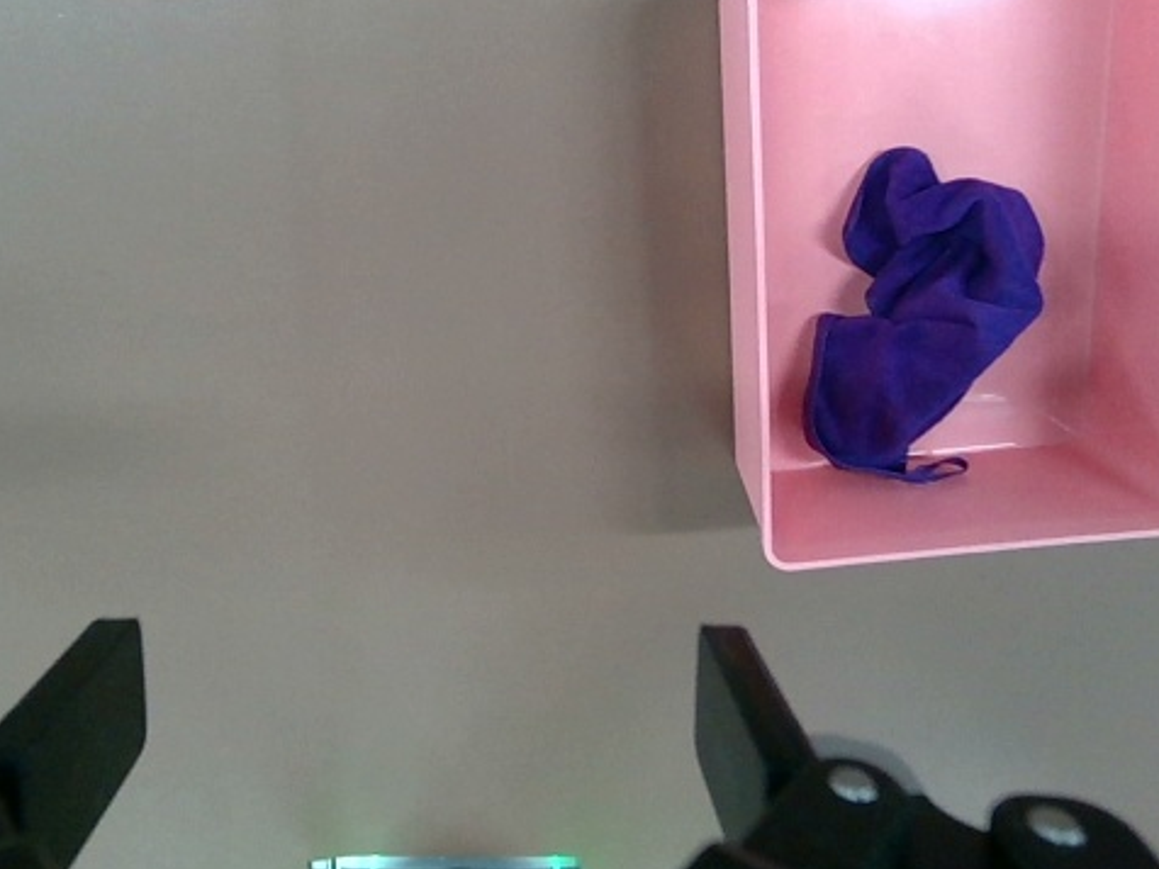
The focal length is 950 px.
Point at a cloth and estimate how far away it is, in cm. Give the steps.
Pixel: (950, 251)
Opposite edges: (874, 472), (971, 181)
Apparent span = √((971 - 874)² + (472 - 181)²) = 307 px
Real span ≈ 17.9 cm
Distance = focal length · real span / apparent span = 950 · 17.9 / 307 = 55.4 cm
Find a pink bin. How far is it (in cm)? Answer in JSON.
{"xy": [1067, 62], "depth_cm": 53.7}
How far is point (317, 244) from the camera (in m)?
0.566
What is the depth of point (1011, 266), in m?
0.503
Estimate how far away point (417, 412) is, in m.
0.594
